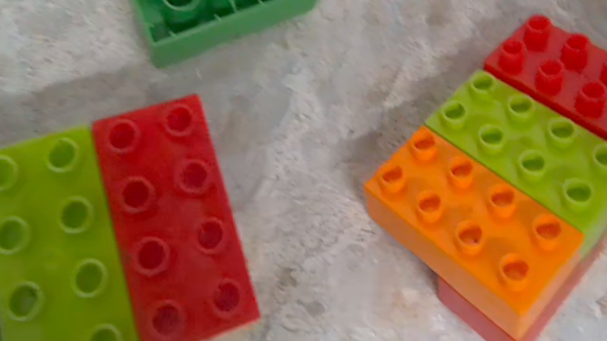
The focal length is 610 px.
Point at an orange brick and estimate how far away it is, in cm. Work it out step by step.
Position in the image: (491, 242)
Edges: (385, 163), (556, 292)
Apparent span = sqrt((556 - 385)^2 + (292 - 163)^2) = 214 px
Actual span ≈ 6.1 cm
Distance = focal length * actual span / apparent span = 610 * 6.1 / 214 = 17.4 cm
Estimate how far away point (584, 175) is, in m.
0.189
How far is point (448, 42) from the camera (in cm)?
24.2
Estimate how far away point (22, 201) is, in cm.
16.0
